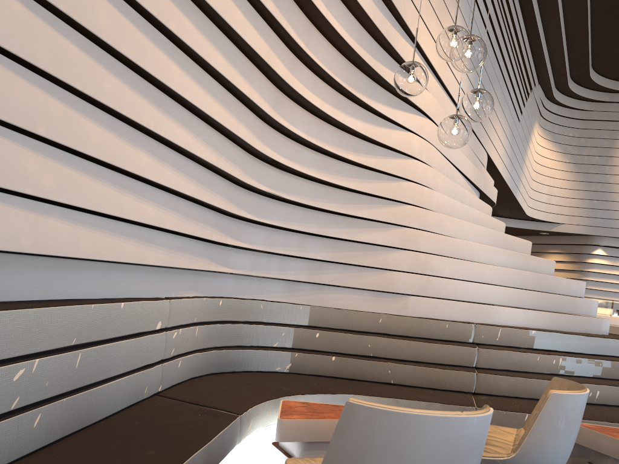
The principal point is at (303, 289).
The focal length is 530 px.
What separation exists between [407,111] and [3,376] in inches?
132

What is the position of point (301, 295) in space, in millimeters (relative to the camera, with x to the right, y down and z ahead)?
(-15, 47, 4133)

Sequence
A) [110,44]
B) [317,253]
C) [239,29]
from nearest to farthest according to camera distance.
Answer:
[110,44] < [239,29] < [317,253]

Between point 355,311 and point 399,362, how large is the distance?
530 mm

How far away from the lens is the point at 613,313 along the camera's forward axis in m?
12.0

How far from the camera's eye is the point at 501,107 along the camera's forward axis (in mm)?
6846

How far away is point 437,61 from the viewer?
426 centimetres

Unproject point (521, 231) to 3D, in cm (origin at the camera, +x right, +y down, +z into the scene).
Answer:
(483, -128, 1177)

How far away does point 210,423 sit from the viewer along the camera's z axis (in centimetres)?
254

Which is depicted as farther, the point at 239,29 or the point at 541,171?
the point at 541,171

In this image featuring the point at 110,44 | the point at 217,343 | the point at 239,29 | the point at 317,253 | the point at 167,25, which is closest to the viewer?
the point at 110,44

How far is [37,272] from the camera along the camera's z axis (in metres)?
1.94

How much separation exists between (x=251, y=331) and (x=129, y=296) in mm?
1418

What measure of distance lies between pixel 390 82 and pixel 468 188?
230 cm

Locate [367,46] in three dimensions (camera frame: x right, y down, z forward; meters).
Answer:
(0.41, -1.54, 3.37)

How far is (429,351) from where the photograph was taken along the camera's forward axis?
423cm

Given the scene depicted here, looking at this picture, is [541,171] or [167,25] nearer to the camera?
[167,25]

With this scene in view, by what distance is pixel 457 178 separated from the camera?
5.22 m

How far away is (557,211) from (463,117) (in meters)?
9.55

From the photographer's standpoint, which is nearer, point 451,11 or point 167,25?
point 167,25

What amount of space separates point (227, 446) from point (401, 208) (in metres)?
2.45

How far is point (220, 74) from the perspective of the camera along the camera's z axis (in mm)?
2428

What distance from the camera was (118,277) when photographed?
248cm
